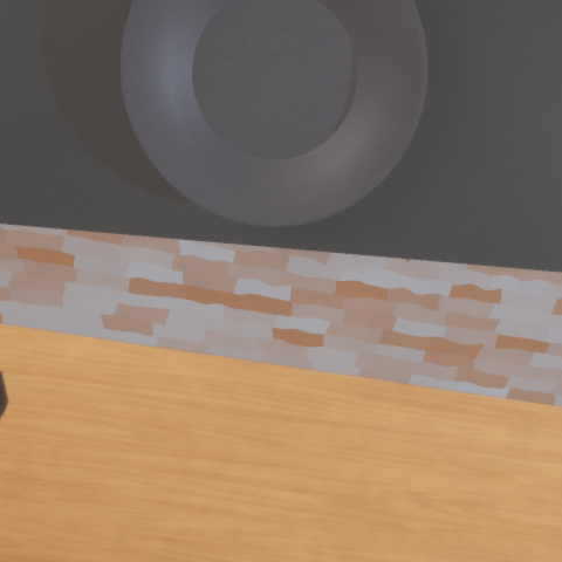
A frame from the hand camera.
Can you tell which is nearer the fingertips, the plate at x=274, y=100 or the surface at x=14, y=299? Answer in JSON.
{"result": "plate"}
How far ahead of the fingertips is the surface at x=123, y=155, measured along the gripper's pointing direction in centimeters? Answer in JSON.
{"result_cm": 30.2}
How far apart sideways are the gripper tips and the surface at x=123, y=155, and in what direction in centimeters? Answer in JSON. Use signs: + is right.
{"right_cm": -10.9}
